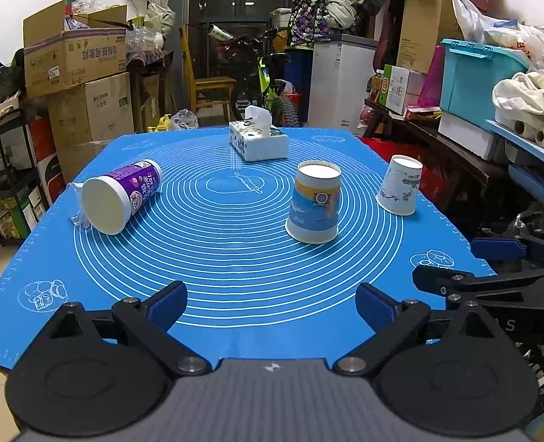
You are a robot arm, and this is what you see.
The difference in camera distance, the point at 315,105 minus the point at 172,249, is 156.9 centimeters.
The z-distance from the camera to the point at 255,45 is 136.3 centimeters.
The distance of the point at 216,297 from the point at 200,318 is about 2.8 centimeters.
Checking the point at 360,84 against the point at 260,281, the farther from the camera turns out to be the point at 360,84.
As far as I can tell, the point at 216,297 is 24.8 centimeters from the camera.
